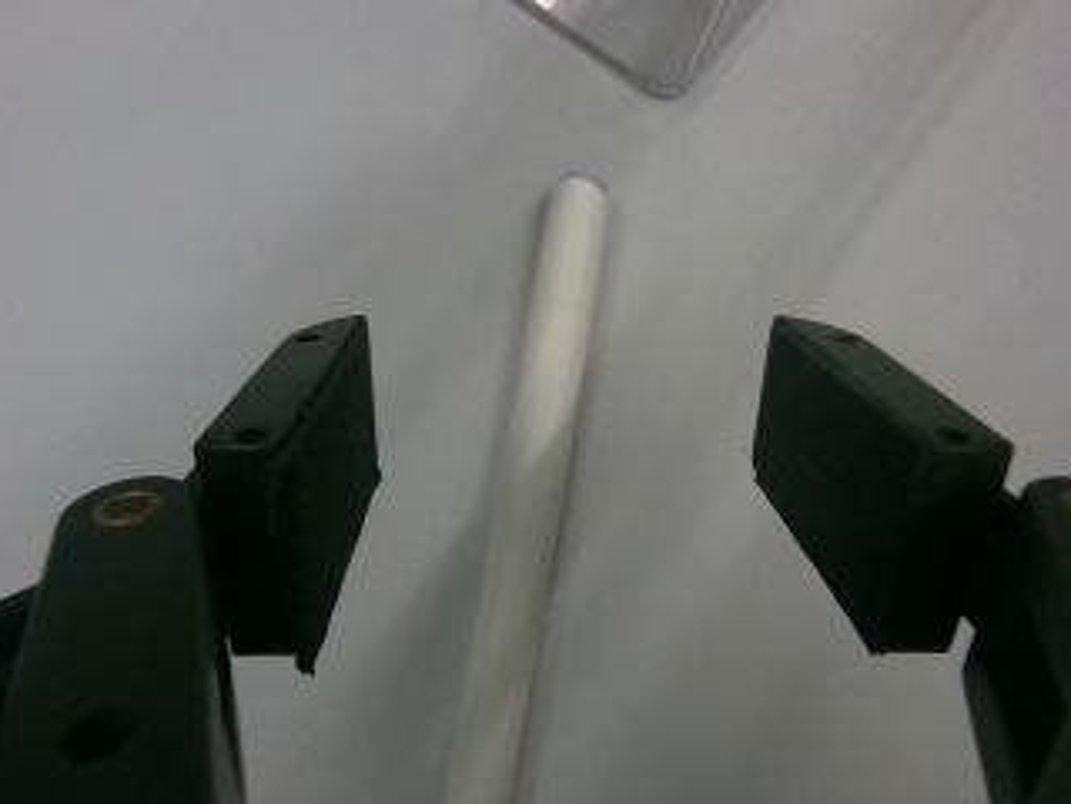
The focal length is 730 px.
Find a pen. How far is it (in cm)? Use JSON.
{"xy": [547, 453], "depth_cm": 14.4}
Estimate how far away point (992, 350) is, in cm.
15.8
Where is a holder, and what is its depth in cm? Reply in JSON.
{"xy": [647, 35], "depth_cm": 16.9}
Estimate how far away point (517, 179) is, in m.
0.163
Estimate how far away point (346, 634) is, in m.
0.147
